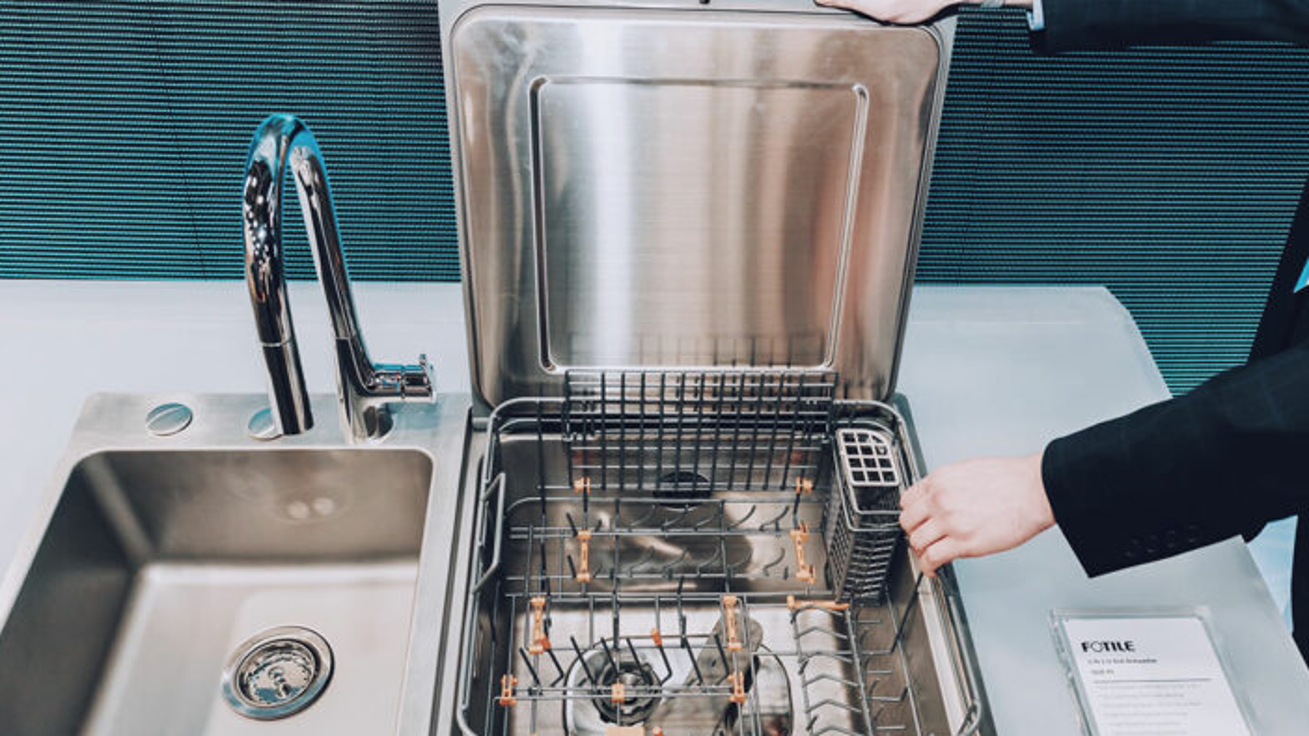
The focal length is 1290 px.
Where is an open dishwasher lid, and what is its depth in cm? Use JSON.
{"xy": [681, 176], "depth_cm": 113.0}
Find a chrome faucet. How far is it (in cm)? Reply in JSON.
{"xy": [336, 284], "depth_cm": 112.8}
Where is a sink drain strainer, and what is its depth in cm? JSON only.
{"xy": [278, 673], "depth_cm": 123.8}
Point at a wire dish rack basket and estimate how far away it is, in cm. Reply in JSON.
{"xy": [703, 597], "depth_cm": 124.6}
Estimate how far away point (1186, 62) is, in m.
1.481
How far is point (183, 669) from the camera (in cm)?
124.0
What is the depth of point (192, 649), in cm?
125.9
